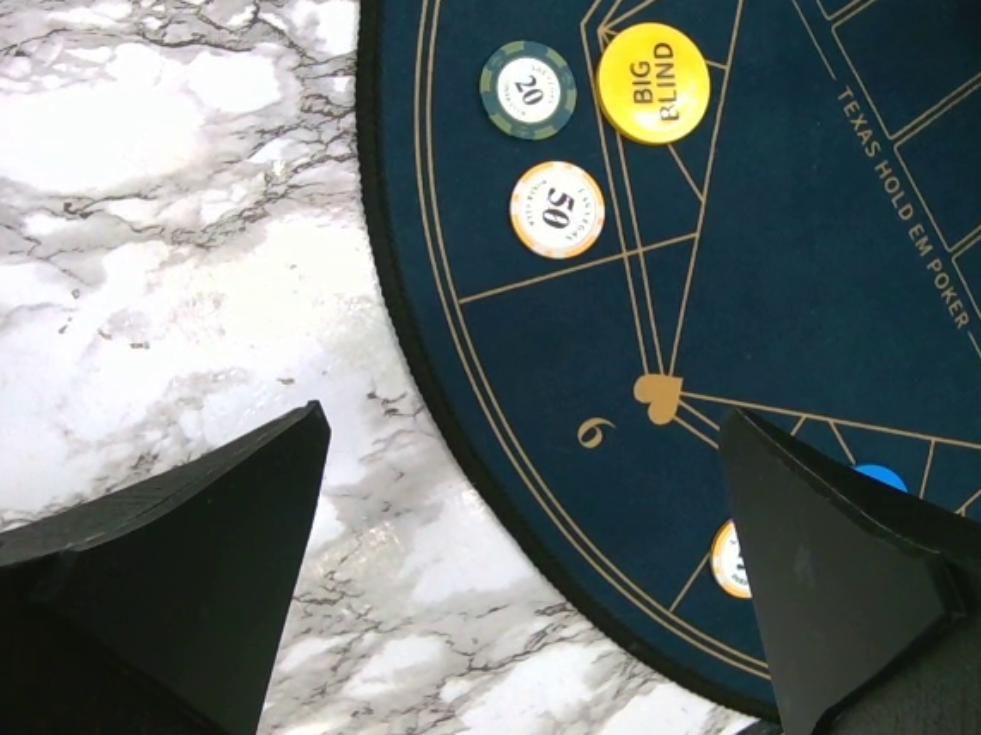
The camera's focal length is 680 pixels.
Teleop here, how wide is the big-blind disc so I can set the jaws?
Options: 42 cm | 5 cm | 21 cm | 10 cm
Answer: 5 cm
